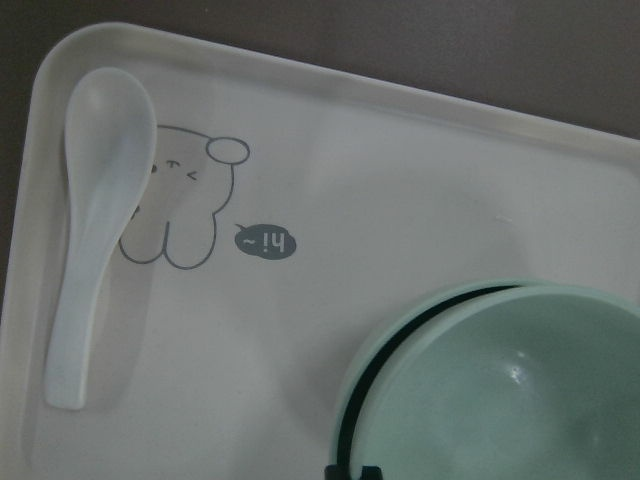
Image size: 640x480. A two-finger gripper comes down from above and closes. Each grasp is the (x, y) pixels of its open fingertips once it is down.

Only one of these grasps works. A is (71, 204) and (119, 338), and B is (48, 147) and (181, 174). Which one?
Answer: B

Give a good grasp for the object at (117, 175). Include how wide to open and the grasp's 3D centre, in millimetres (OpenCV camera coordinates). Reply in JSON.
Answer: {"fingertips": [[47, 231], [148, 259]], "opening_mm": 44, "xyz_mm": [-97, 2, 203]}

